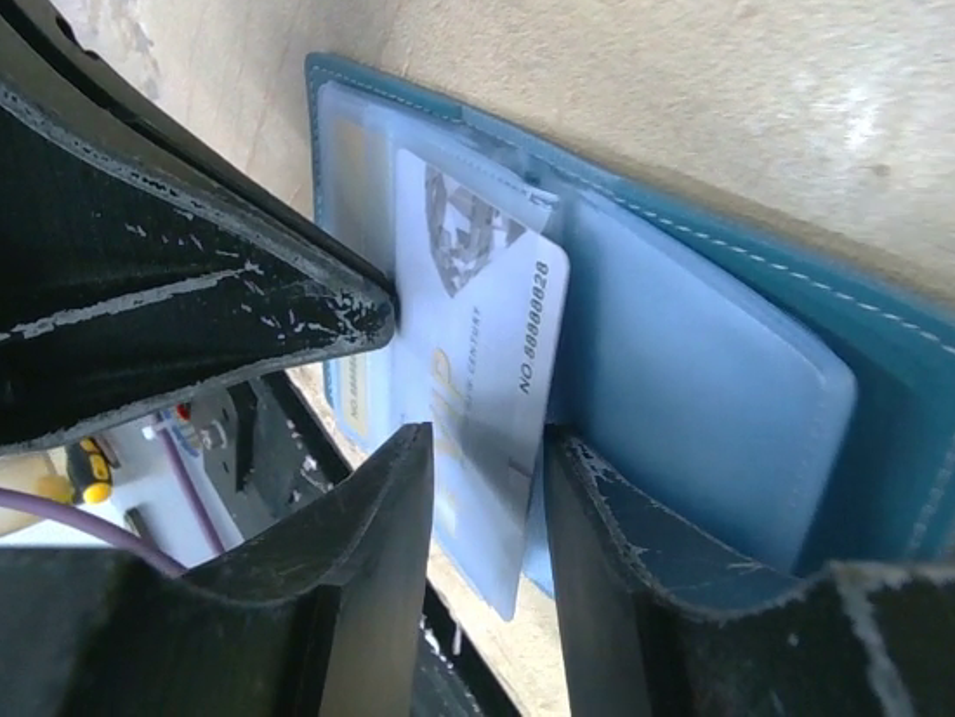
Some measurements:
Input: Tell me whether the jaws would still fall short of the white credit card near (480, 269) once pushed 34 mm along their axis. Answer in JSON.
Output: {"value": false}
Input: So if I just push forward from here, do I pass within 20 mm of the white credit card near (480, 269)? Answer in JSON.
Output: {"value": false}
